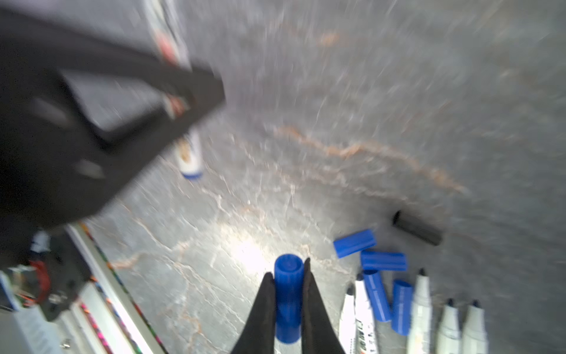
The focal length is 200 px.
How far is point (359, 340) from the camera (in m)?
0.166
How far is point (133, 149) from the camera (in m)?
0.089
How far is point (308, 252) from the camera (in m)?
0.185
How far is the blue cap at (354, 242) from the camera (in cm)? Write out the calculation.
Real span ≈ 3.3 cm
Opposite edges: (335, 250), (373, 236)
Span in pixels = √((373 - 335)² + (250 - 236)²) = 40 px
Depth = focal length · real span / span in pixels = 200 · 3.3 / 40 = 16.5 cm
